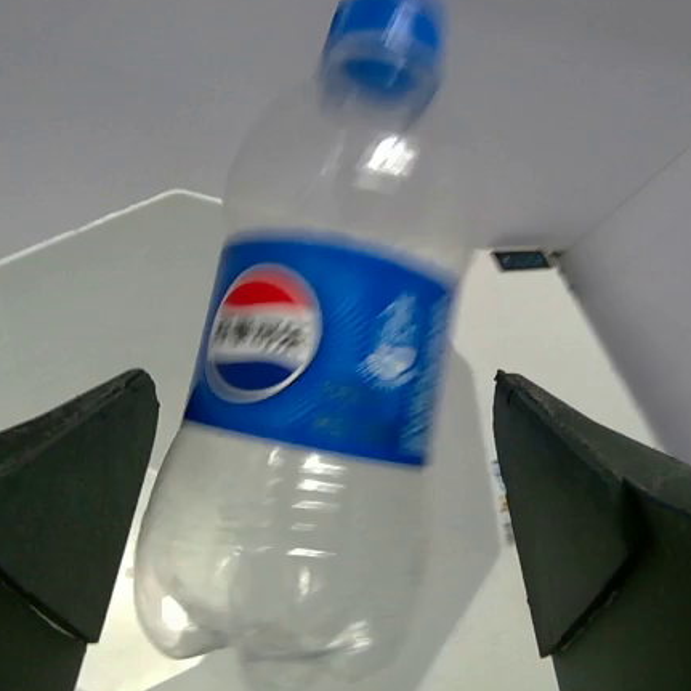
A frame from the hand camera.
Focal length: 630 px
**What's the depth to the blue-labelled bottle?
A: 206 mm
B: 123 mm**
B

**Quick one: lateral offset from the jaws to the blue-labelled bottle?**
Left 6 mm

